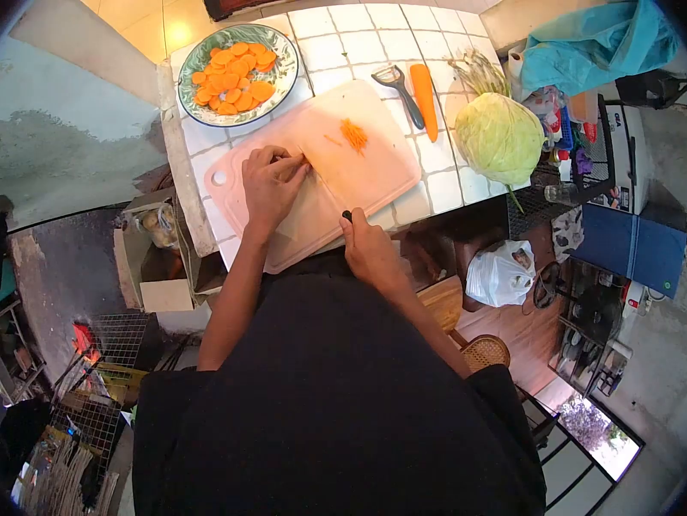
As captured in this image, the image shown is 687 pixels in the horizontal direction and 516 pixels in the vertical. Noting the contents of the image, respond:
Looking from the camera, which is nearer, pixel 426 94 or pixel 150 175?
pixel 426 94

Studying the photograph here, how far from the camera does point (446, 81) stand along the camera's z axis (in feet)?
1.453

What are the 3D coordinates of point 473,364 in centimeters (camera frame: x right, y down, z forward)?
(59.4, 48.1, 103.1)

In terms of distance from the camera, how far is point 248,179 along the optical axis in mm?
386

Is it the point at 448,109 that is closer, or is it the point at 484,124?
the point at 484,124

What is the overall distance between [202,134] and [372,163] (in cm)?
31.2

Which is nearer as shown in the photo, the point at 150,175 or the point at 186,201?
the point at 186,201

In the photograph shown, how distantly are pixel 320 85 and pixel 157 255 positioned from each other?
0.784 meters

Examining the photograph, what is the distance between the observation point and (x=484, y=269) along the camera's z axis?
1.107 meters

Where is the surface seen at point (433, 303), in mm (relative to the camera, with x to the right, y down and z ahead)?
(430, 216, 1201)

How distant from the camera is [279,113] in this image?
0.400m

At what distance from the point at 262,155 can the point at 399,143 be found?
24.6cm

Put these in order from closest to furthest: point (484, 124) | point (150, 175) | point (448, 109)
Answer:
point (484, 124), point (448, 109), point (150, 175)

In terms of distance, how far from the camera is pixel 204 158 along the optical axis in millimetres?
394

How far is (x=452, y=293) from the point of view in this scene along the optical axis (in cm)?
120.2

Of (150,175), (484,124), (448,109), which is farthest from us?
(150,175)

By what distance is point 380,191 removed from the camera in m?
0.470

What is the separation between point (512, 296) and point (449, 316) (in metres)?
0.348

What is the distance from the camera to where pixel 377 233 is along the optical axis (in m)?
0.408

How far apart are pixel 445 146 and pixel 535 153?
0.630 feet

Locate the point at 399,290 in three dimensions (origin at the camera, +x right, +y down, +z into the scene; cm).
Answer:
(8.3, 4.9, 38.6)

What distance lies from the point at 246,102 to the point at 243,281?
0.303m

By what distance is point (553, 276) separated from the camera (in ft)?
6.583
